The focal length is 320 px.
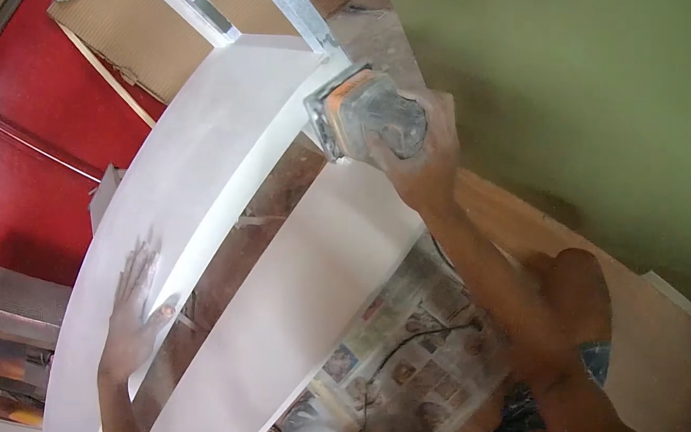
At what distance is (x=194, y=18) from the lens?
44.6 centimetres

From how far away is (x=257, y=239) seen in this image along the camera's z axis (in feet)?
4.060

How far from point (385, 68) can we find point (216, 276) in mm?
1151

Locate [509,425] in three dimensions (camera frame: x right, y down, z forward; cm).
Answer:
(28.3, 36.1, 41.3)

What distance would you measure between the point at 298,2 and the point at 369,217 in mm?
552

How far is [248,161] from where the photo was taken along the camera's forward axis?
0.345 metres

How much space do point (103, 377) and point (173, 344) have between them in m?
1.130

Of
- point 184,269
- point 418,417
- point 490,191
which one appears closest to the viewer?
point 184,269

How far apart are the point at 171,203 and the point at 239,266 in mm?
900

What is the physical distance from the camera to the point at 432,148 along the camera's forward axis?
12.65 inches

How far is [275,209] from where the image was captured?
1.274 metres

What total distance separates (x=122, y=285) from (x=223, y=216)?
19.2 centimetres

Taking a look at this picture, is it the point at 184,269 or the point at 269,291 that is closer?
the point at 184,269

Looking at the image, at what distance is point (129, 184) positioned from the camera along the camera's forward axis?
19.92 inches

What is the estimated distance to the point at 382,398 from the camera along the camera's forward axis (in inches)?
29.49

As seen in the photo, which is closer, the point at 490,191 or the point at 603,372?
the point at 603,372

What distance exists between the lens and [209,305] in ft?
4.136

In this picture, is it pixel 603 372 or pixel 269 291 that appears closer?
pixel 603 372

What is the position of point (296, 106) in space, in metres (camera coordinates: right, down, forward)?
(-0.056, -0.126, 0.353)

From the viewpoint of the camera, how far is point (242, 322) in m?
0.856

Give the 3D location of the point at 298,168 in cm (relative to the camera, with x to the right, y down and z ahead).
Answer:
(-19.1, -19.6, 130.6)

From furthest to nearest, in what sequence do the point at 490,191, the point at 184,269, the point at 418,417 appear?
the point at 490,191
the point at 418,417
the point at 184,269

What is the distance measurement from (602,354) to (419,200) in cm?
43.4
